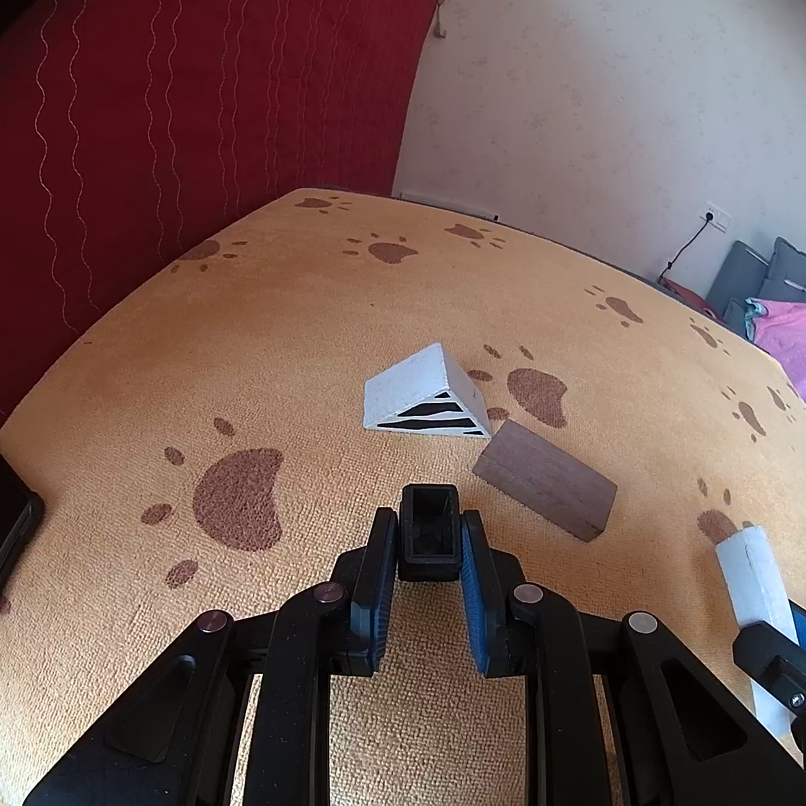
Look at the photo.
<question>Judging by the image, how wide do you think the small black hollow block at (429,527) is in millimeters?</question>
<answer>Roughly 19 millimeters</answer>
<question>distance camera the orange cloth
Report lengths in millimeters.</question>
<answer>Roughly 202 millimeters</answer>
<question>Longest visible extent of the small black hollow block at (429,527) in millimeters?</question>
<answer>Roughly 30 millimeters</answer>
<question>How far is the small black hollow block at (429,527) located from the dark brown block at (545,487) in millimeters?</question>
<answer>Roughly 54 millimeters</answer>
